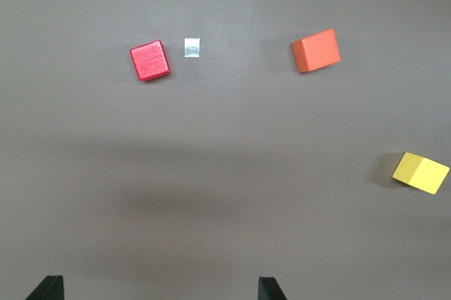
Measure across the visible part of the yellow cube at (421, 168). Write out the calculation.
Physical size ≈ 5.0 cm
Edges: (414, 187), (426, 158)
Size in the image = √((426 - 414)² + (187 - 158)²) = 31 px
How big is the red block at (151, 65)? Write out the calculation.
Physical size ≈ 5.1 cm
Edges: (145, 44), (155, 78)
Size in the image = √((155 - 145)² + (78 - 44)²) = 35 px
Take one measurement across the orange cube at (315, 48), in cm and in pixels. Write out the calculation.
Physical size ≈ 4.8 cm
Edges: (311, 35), (321, 66)
Size in the image = √((321 - 311)² + (66 - 35)²) = 33 px
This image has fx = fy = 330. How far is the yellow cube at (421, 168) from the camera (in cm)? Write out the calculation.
Distance = focal length × physical size / size in the image = 330 × 5.0 / 31 = 53.2 cm
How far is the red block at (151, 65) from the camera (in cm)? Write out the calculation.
Distance = focal length × physical size / size in the image = 330 × 5.1 / 35 = 48.1 cm
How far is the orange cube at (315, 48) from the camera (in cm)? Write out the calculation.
Distance = focal length × physical size / size in the image = 330 × 4.8 / 33 = 48.0 cm
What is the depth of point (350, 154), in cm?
56.9
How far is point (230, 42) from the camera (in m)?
0.53
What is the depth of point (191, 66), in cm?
53.7
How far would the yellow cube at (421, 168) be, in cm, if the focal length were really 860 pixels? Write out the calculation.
Distance = focal length × physical size / size in the image = 860 × 5.0 / 31 = 138.7 cm
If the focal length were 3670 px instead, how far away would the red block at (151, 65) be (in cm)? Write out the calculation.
Distance = focal length × physical size / size in the image = 3670 × 5.1 / 35 = 534.8 cm
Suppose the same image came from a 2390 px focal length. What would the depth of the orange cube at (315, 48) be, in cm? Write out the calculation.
Distance = focal length × physical size / size in the image = 2390 × 4.8 / 33 = 347.6 cm
